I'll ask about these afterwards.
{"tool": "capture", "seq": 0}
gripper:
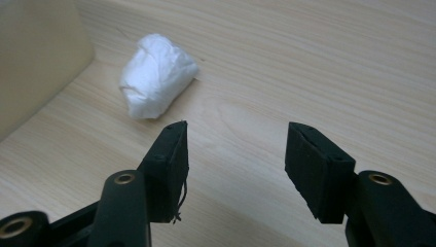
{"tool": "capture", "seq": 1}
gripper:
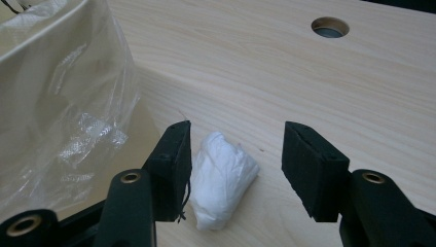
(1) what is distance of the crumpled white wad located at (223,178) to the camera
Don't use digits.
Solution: sixteen centimetres
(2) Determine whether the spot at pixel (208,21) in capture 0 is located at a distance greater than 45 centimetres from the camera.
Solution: no
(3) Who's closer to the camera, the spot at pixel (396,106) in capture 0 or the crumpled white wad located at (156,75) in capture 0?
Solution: the crumpled white wad located at (156,75) in capture 0
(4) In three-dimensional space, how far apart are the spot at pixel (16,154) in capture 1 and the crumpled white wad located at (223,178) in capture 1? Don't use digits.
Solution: twelve centimetres
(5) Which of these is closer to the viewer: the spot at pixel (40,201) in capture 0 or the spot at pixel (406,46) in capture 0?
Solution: the spot at pixel (40,201) in capture 0
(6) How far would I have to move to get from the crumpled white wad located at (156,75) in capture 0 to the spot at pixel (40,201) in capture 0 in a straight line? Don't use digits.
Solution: eleven centimetres
